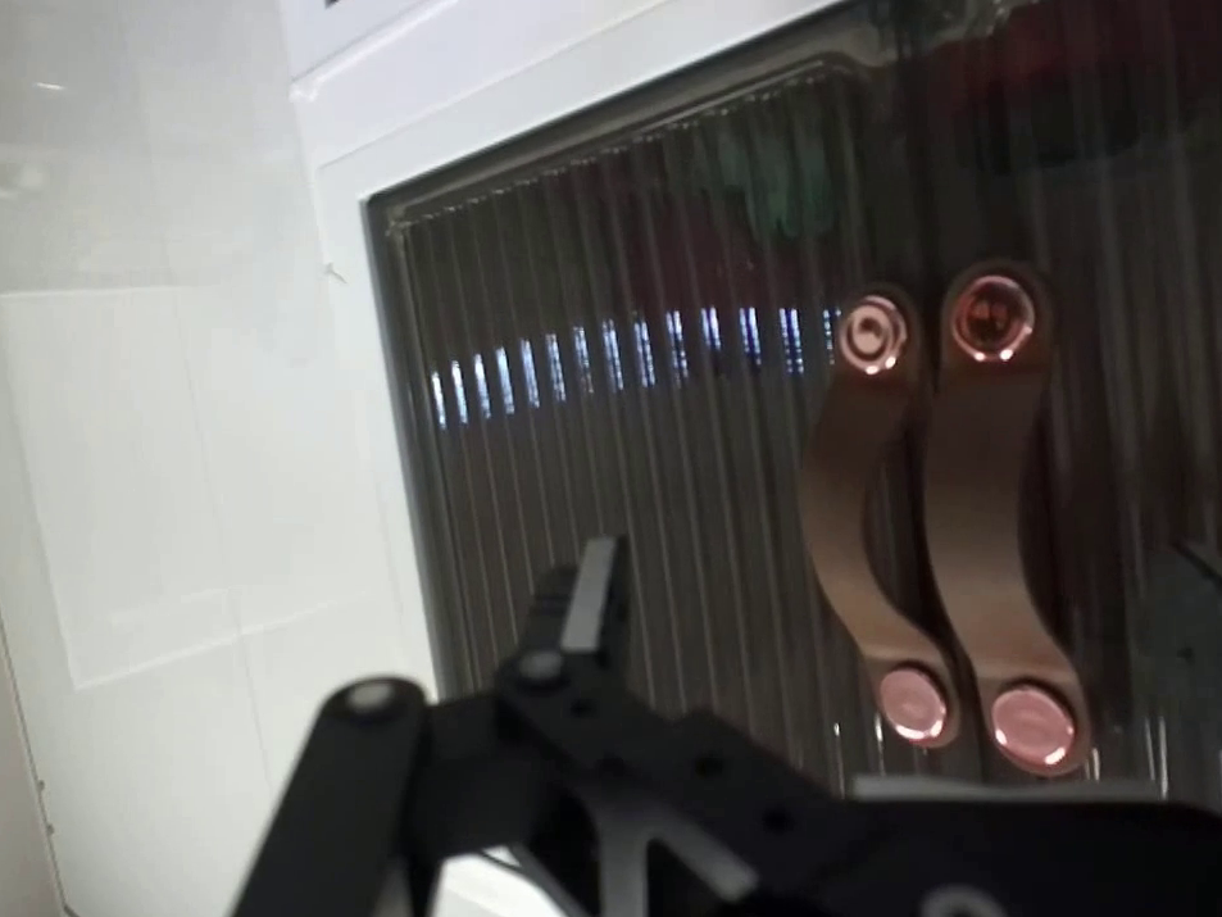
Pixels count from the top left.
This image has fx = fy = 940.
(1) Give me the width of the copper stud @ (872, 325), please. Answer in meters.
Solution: 0.014 meters
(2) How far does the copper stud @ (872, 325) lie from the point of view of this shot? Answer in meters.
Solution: 0.185 meters
